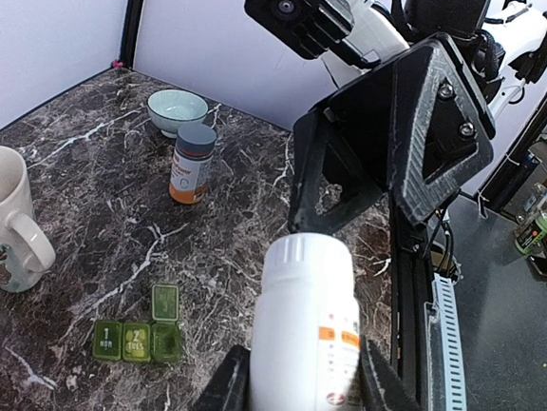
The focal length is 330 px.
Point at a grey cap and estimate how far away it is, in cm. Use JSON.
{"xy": [197, 137], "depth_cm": 39.5}
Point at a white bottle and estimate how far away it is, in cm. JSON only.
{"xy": [305, 344], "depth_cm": 7.4}
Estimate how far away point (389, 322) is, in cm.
41.1
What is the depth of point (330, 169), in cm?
18.6
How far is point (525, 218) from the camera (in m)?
0.729
